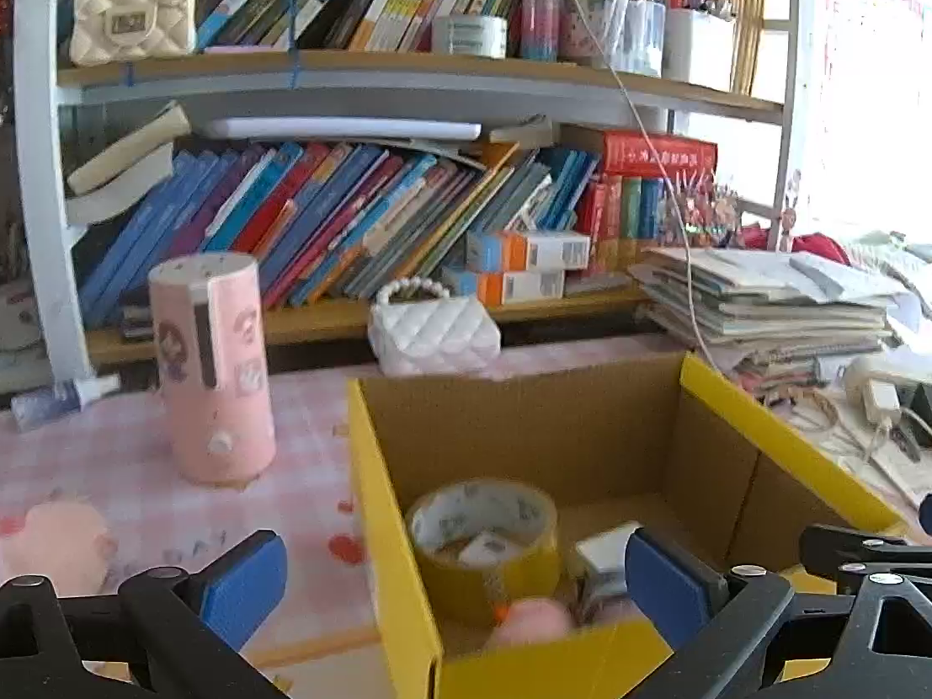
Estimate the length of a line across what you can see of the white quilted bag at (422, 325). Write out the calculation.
Physical size ~ 13.4 cm
Edges: (367, 329), (494, 322)
Size in the image = sqrt((494 - 367)**2 + (329 - 322)**2) = 127 px
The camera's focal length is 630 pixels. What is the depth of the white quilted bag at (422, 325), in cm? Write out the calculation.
Distance = focal length * physical size / size in the image = 630 * 13.4 / 127 = 66.5 cm
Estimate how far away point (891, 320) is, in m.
0.671
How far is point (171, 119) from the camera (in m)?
0.571
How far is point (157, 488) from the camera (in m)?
0.456
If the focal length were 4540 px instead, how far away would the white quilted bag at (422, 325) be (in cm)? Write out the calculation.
Distance = focal length * physical size / size in the image = 4540 * 13.4 / 127 = 479.0 cm
